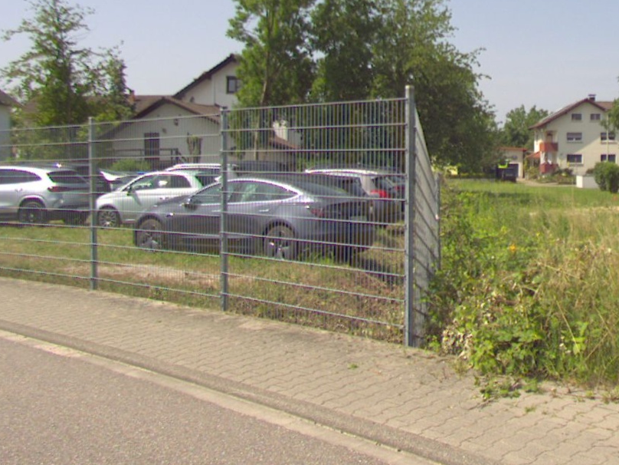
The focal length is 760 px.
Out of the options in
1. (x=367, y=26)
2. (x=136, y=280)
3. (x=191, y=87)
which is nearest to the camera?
(x=136, y=280)

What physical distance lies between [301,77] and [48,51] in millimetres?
14235

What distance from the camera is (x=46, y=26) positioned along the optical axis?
46104 millimetres

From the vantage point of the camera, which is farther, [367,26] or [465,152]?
[465,152]

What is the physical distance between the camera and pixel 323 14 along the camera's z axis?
4339 centimetres

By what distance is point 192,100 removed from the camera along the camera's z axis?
208 feet

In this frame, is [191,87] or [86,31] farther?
[191,87]

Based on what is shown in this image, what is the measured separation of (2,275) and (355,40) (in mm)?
41391

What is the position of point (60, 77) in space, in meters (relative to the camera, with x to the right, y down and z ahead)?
(-14.03, -8.73, 46.79)

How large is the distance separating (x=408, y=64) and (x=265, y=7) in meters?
8.51

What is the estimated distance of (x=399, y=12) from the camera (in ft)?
150

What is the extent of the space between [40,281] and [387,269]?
18.5 ft

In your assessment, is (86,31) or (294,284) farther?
(86,31)

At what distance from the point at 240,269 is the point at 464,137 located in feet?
112

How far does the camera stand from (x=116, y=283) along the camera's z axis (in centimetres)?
1068

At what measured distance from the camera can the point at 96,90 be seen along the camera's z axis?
50909mm

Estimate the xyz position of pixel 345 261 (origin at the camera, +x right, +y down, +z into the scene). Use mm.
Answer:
(641, 457, 12827)

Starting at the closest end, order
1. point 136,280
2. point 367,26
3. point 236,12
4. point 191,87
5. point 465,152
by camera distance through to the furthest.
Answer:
point 136,280 → point 236,12 → point 367,26 → point 465,152 → point 191,87

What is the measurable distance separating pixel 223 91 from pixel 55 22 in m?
17.9

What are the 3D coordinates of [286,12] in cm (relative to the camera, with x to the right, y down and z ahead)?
(-129, -1245, 4476)

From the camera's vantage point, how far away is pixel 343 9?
1823 inches

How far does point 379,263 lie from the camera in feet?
46.4

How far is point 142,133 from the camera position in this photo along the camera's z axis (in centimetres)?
5366
